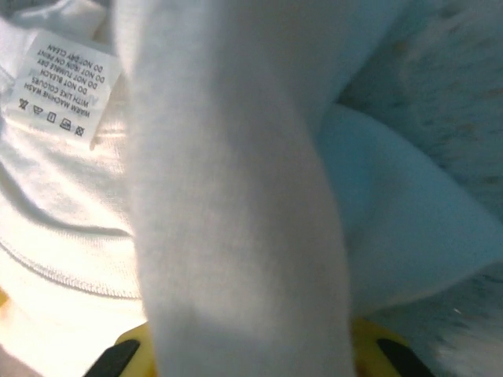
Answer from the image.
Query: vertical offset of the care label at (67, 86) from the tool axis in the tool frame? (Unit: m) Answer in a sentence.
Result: The TCP, moving up or down in the gripper frame to center on the care label at (67, 86), needs to go 0.059 m up.
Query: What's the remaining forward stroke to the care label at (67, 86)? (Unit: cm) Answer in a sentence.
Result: Along the tool axis, the care label at (67, 86) sits beyond the tool tip by 3.3 cm.
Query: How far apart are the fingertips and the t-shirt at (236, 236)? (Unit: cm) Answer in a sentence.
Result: From the end effector fingertips to the t-shirt at (236, 236) it is 3.7 cm.
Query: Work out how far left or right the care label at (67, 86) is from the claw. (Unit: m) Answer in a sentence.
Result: With respect to the gripper tips, the lateral displacement of the care label at (67, 86) is 0.060 m to the left.
